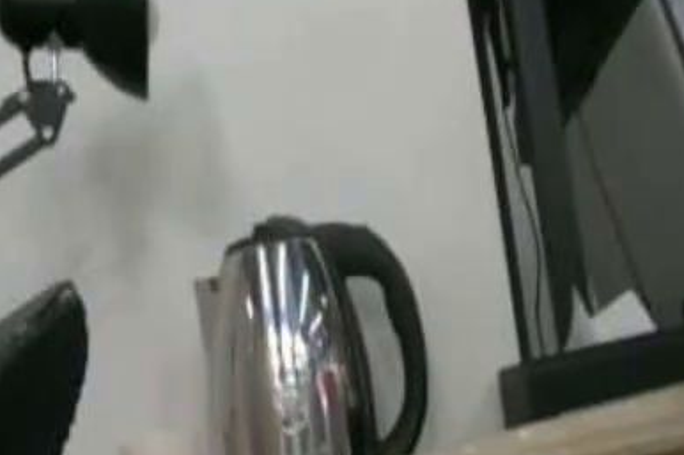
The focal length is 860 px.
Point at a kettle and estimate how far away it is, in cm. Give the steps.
Pixel: (293, 418)
Edge pixels: (210, 400), (425, 381)
Span in the image = sqrt((425 - 210)**2 + (400 - 381)**2) = 216 px
Actual span ~ 20.2 cm
Depth = focal length * actual span / span in the image = 860 * 20.2 / 216 = 80.4 cm
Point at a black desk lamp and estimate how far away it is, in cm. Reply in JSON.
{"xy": [93, 7], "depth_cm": 73.2}
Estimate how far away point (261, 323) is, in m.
0.763
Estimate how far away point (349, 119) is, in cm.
92.6
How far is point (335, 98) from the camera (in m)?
0.929
